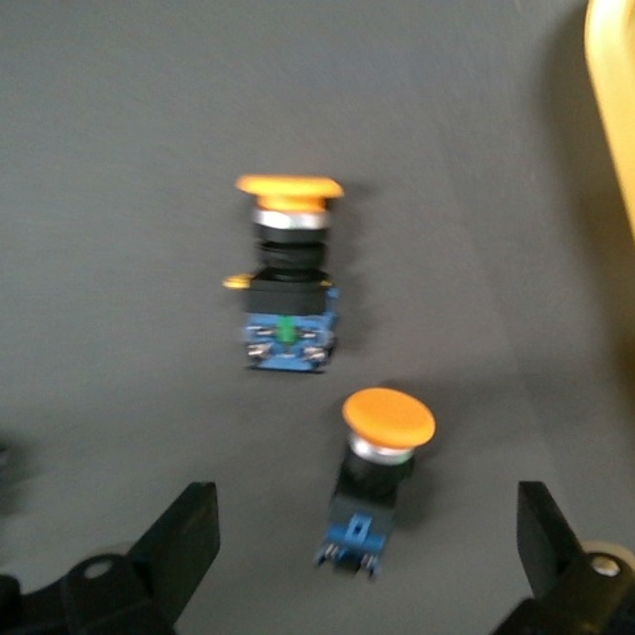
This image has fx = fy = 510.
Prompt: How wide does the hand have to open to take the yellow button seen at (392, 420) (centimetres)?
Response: around 4.0 centimetres

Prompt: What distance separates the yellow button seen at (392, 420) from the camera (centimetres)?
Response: around 21.6 centimetres

